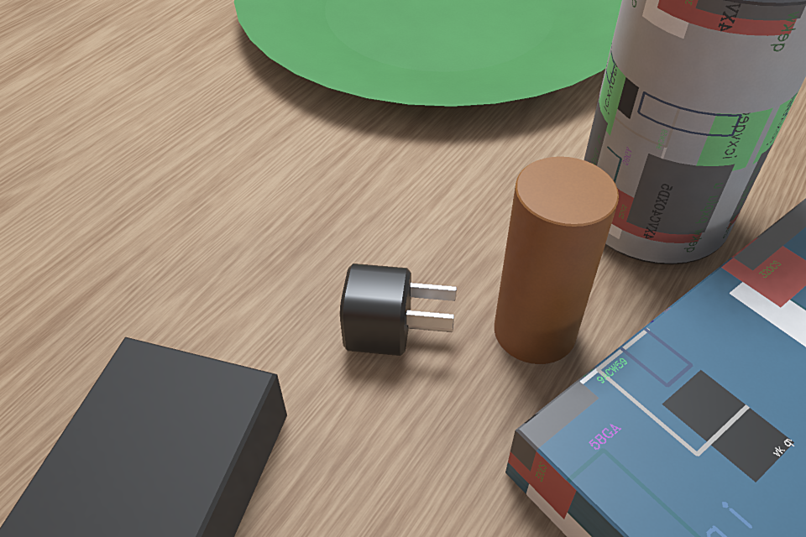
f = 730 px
How far is the surface at <798, 98> beyond the surface at <735, 156> as seen from the camera? A rough figure will do.
about 5 in
Quick one: depth of the cylinder at <552, 256>? A rough figure will do.
about 9 in
The surface at <658, 404> vs the surface at <727, 251>: is the first one nearer the camera?
yes
What's the distance from my viewpoint to the charger at <387, 309>? A rough figure will do.
about 10 in
between the surface at <791, 305> and the surface at <52, 310> which is further from camera
the surface at <52, 310>
Give me the range from the camera to the surface at <510, 430>. A rough figure will do.
about 10 in
Estimate the true distance between the surface at <510, 430> and the charger at <387, 309>. A rough figure will do.
about 2 in
